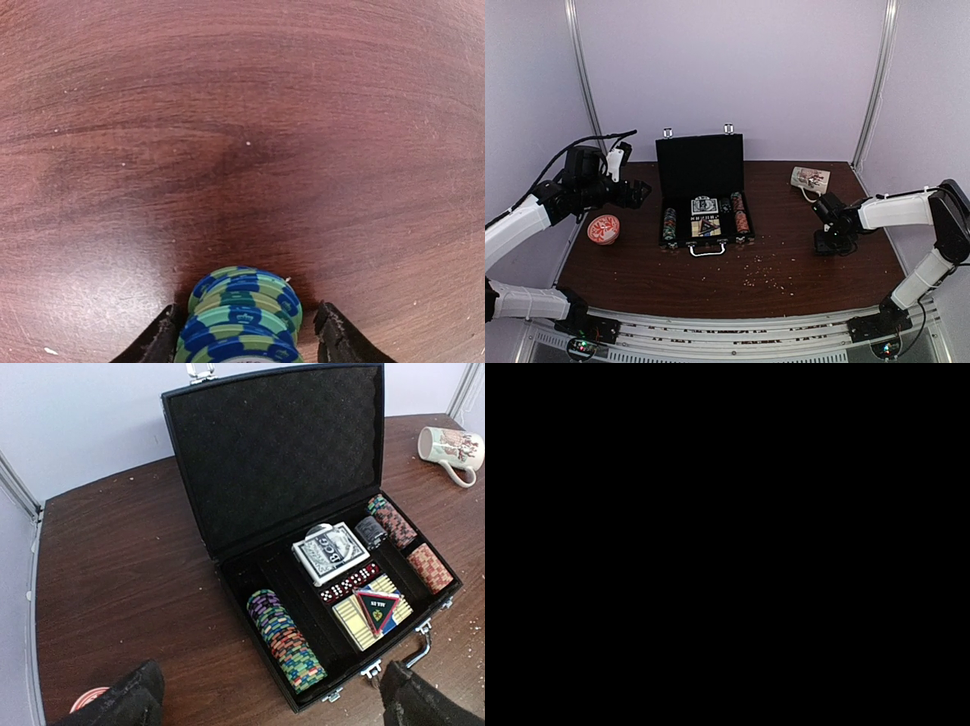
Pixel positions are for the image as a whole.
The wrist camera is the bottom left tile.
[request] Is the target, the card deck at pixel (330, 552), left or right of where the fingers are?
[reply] Right.
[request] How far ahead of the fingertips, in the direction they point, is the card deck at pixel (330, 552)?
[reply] ~10.1 in.
